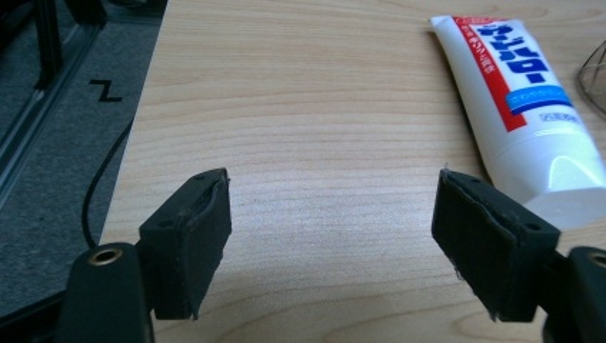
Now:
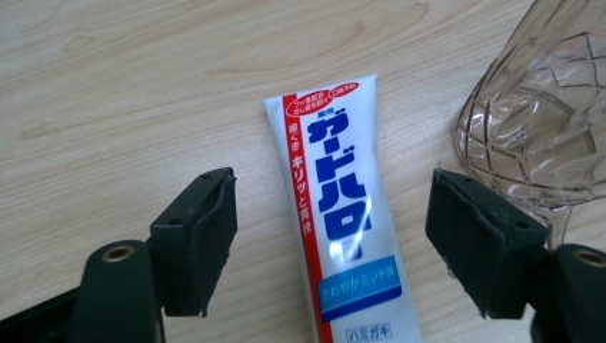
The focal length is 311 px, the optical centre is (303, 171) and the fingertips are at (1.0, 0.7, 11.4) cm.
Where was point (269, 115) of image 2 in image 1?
[435, 25]
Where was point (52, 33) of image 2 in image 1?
out of view
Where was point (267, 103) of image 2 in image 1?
[434, 19]
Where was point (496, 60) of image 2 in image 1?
out of view
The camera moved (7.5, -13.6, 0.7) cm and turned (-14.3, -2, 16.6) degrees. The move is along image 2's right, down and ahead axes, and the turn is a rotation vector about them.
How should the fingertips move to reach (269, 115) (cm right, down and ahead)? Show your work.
Same point in image 1: (435, 25)
Lens distortion: small
Corrected for the turn = (435, 25) rotated by (14.3, 2, -16.6) degrees = (405, -131)
Disparity in y = -131 - 115 = -246 px
Pixels from centre = -131 - 171 = -302 px
Depth = (focal length * move down - pixels from centre * move ahead) / disparity = (311 * (-13.6) - (-302) * 0.7) / (-246) = (-4229.6 - (-211.4)) / (-246) = -4018.2 / (-246) = 16.3 cm
Right of the camera = (x - centre x) * depth / focal length = (269 - 303) * 16.3 / 311 = -1.8 cm
Down from the camera = (y - centre y) * depth / focal length = (115 - 171) * 16.3 / 311 = -2.9 cm
From the fingertips = (right, down, depth) - fingertips = (-1.8, -2.9, 16.3) - (1.0, 0.7, 11.4) = (-2.8, -3.6, 4.9) cm
Is that point where the fingertips would close? no
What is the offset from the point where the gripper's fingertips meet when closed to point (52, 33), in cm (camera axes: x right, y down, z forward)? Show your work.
Same point in image 1: out of view, so can't triangulate
Depth ~ 20.7 cm
Right of the camera ~ -16.9 cm
Down from the camera ~ -9.3 cm
From the fingertips = (right, down, depth) - fingertips = (-16.9, -9.3, 20.7) - (1.0, 0.7, 11.4) = (-17.9, -10.0, 9.3) cm
Is that point where the fingertips would close? no
